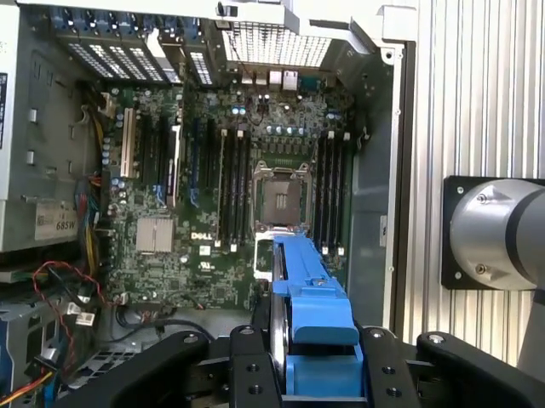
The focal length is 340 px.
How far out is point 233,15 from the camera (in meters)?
0.29

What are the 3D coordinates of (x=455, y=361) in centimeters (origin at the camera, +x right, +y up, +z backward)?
(5.5, -4.6, -10.0)

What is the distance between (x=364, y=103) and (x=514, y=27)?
0.29 m

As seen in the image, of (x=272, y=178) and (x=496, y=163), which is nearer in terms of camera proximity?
(x=272, y=178)

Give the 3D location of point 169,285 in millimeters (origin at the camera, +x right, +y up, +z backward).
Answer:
(-133, -98, -433)

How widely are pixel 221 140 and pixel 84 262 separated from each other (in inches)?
8.38

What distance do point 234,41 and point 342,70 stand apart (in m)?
0.12

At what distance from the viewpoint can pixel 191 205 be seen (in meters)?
0.43

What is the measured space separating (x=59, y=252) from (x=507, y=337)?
611 mm

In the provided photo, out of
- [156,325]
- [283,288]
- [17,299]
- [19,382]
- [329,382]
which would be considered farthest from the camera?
[156,325]

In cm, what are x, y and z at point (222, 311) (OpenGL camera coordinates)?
(-6.5, -13.6, -44.5)

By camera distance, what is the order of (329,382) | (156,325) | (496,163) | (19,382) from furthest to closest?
(496,163), (156,325), (19,382), (329,382)

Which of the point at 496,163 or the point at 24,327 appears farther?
the point at 496,163

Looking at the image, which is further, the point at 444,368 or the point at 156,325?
the point at 156,325

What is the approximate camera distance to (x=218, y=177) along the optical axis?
0.44 meters

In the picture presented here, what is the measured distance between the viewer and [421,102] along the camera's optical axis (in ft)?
1.57

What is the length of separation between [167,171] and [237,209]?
10.2cm

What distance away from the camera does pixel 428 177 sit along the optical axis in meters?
0.48

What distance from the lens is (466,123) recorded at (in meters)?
0.48

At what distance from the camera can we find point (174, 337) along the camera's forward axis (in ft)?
0.35

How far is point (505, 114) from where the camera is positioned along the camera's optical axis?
19.23 inches

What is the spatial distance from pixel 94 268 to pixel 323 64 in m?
0.35

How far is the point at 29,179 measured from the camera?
30.6 centimetres
